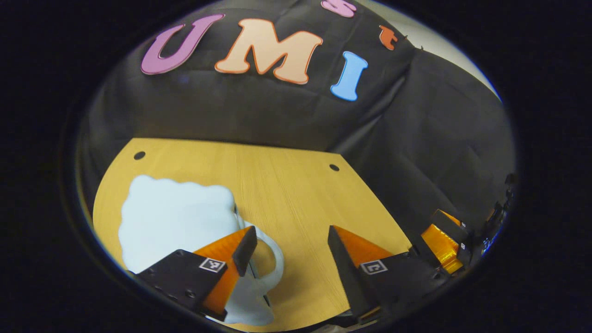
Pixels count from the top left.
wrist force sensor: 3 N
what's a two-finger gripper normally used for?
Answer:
grasping and moving objects
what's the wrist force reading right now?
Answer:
3 N
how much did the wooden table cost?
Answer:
can't tell from the photo
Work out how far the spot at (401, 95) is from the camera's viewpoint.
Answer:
63.8 centimeters
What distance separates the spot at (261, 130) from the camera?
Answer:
57.9 centimeters
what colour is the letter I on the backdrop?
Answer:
blue
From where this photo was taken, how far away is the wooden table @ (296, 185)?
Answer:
50.1 centimeters
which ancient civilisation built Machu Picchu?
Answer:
the Inca
